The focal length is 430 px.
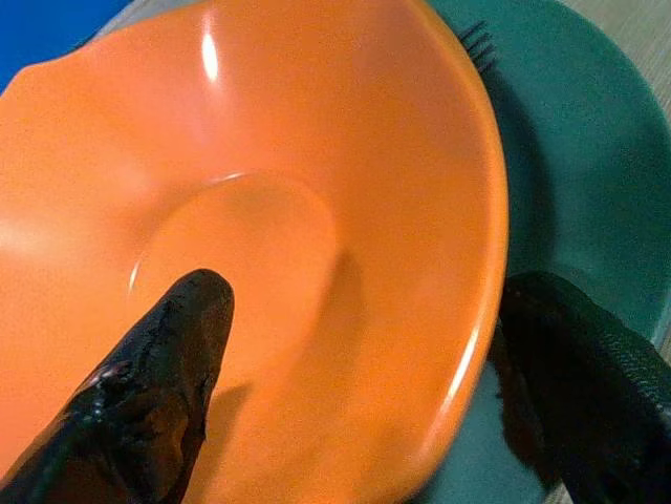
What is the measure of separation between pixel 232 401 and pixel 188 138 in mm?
103

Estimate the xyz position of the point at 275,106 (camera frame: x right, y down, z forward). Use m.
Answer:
(-0.021, -0.050, 0.149)

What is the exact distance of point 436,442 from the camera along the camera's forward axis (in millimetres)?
64

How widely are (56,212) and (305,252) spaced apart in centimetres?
10.3

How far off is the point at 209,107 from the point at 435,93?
0.105 metres

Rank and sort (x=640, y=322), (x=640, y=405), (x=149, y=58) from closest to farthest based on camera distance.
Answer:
(x=640, y=405) → (x=640, y=322) → (x=149, y=58)

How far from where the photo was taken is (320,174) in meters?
0.142

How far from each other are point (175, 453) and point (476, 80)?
0.082m

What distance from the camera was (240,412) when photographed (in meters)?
0.115

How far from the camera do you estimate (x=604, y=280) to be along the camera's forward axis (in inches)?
3.62

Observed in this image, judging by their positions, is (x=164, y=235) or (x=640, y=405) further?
(x=164, y=235)

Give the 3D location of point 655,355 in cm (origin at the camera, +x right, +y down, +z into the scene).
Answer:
(4.8, 1.6, 6.4)

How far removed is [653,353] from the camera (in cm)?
6.4

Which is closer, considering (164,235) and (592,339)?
(592,339)

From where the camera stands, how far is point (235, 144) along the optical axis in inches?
6.44

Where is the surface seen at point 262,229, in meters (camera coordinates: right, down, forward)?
(-0.025, -0.007, 0.151)

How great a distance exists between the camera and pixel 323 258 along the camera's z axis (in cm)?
13.6

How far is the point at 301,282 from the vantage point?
13.6 cm

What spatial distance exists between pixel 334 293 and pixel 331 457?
0.180 feet

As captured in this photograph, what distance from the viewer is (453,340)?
0.072 m

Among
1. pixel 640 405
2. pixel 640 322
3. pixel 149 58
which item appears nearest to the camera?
pixel 640 405

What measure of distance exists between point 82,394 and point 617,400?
0.256 feet
